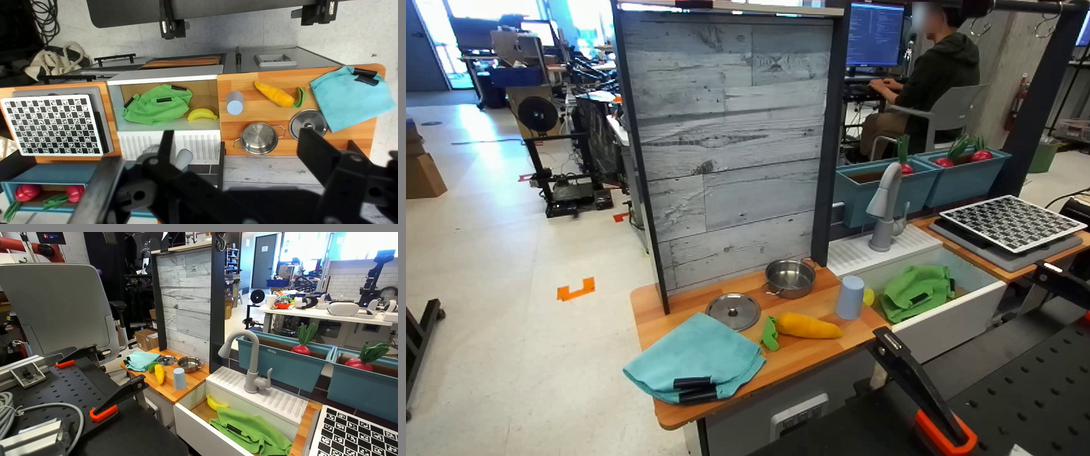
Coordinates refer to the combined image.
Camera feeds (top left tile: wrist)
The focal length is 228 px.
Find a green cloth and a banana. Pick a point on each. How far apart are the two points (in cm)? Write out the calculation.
Green cloth: pixel (158, 106), depth ~ 74.7 cm
Banana: pixel (202, 114), depth ~ 74.7 cm
Gap in the image plane ~ 14.7 cm
Depth gap = 74.7 - 74.7 = 0.0 cm
Distance = sqrt(gap in the image plane**2 + depth gap**2) = sqrt(14.7**2 + 0.0**2) = 14.7 cm
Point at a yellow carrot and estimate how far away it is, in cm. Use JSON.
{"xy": [275, 93], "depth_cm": 56.2}
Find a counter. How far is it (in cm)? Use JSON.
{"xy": [267, 114], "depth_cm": 62.4}
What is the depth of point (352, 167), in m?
0.11
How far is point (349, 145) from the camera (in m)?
0.61
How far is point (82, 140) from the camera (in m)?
0.71
